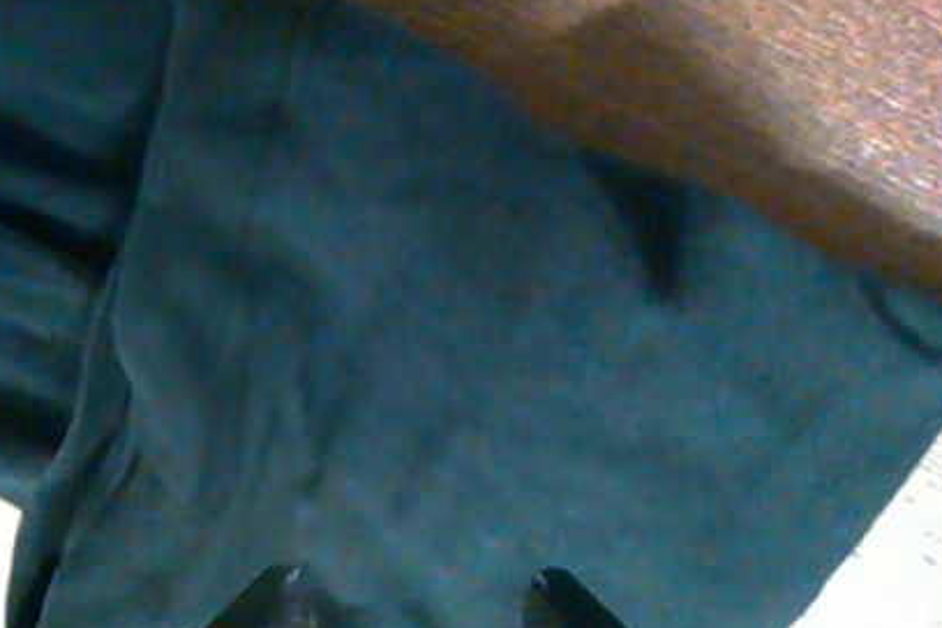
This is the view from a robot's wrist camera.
<question>How far is the cloth seen at [125, 222] in front of your fingers, counting only the gripper's forward direction?</question>
<answer>91 millimeters</answer>
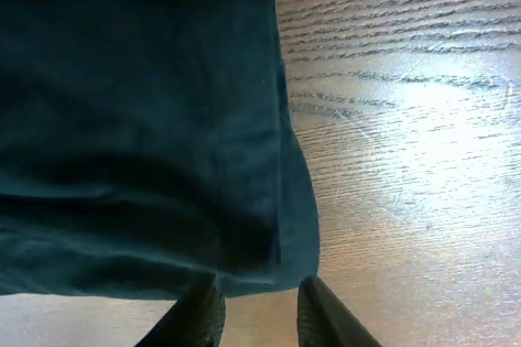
<question>How far is the cloth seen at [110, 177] in front of your fingers, counting only the gripper's forward direction?</question>
<answer>51 millimeters</answer>
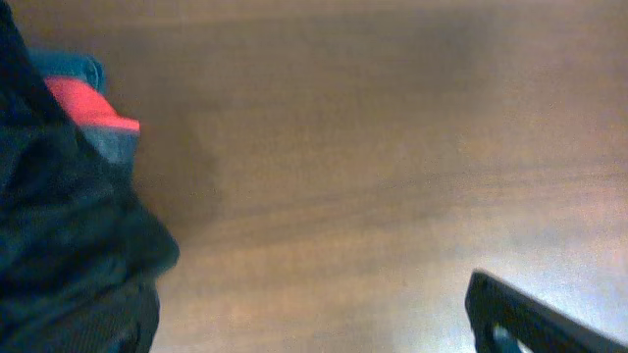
<question>How far is the cloth seen at [85, 243] in front of your fingers, counting only the gripper's forward direction?</question>
<answer>120 millimeters</answer>
